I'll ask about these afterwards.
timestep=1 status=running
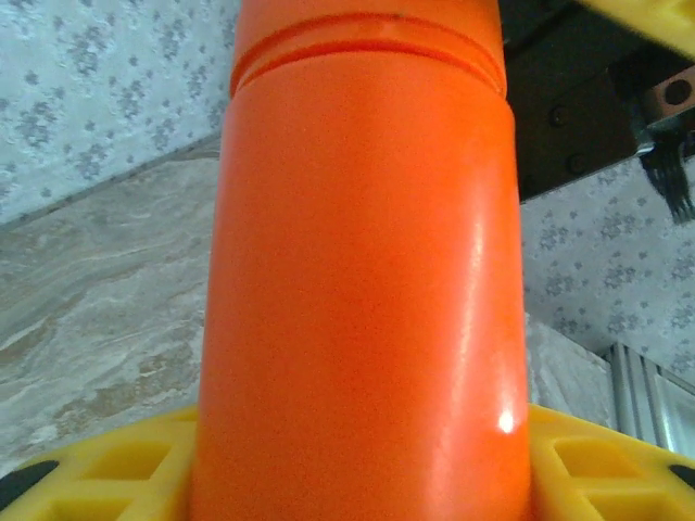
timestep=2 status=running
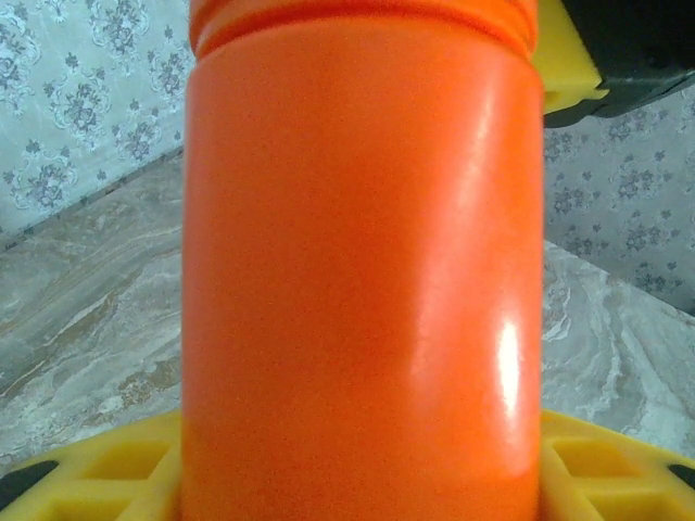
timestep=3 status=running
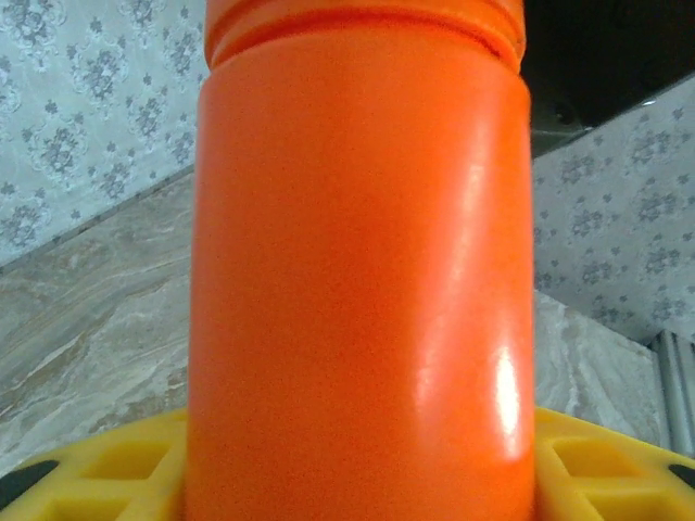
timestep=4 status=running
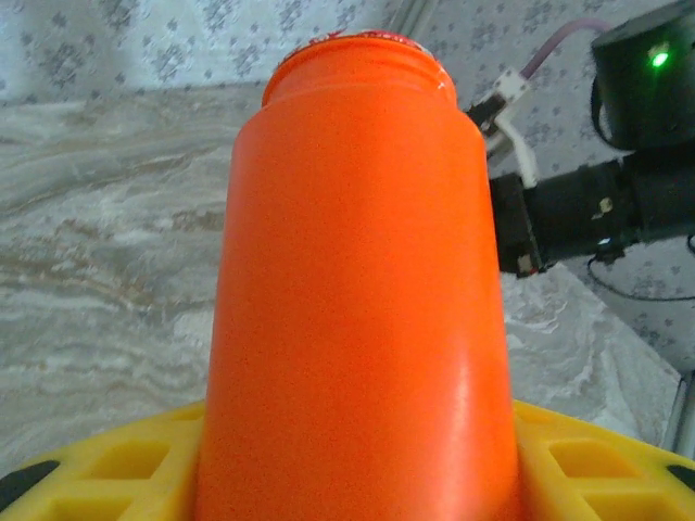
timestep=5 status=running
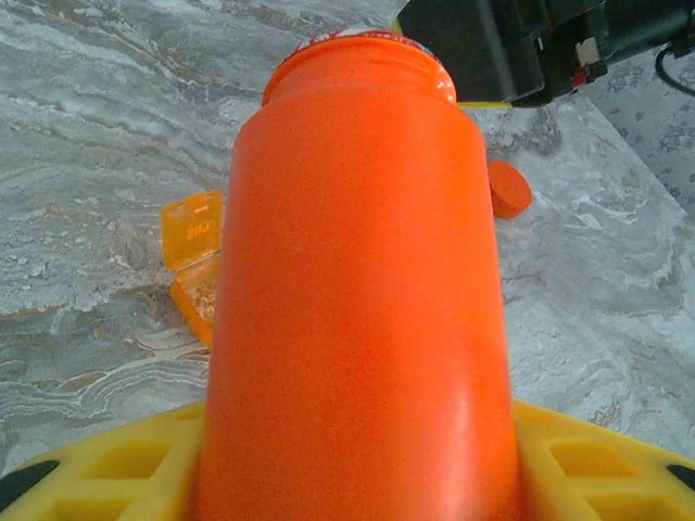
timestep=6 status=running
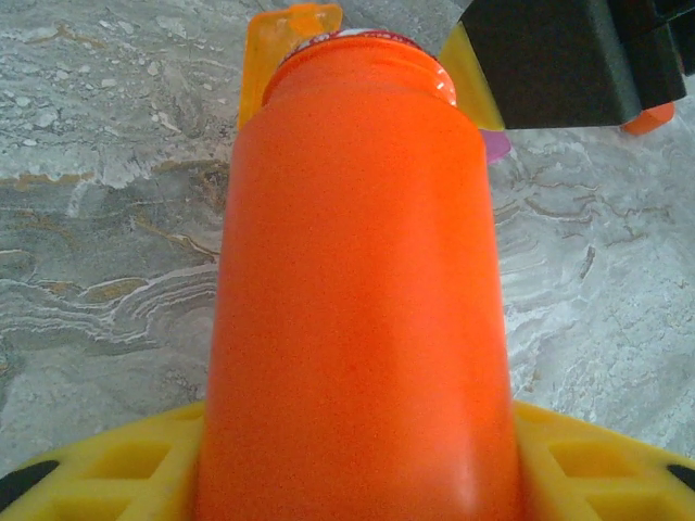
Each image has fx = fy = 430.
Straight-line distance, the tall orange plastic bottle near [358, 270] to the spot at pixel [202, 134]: 11.3 cm.
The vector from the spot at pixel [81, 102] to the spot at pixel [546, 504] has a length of 15.7 cm.
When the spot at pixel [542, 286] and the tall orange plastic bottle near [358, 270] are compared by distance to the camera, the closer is the tall orange plastic bottle near [358, 270].
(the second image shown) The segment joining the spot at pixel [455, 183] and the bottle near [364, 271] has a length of 1.5 cm.
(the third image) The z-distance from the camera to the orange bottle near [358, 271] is 5.0 cm.
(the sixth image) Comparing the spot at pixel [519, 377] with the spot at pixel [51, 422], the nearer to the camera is the spot at pixel [51, 422].
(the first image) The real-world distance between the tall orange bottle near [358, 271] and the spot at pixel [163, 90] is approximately 58.2 cm.
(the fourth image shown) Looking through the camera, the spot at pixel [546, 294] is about 59.1 cm away.
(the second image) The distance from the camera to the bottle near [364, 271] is 4.9 cm.
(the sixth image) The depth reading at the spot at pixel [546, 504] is 5.4 cm.
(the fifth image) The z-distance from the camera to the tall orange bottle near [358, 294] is 5.9 cm.
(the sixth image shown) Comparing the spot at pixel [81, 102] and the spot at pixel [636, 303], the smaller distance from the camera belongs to the spot at pixel [81, 102].
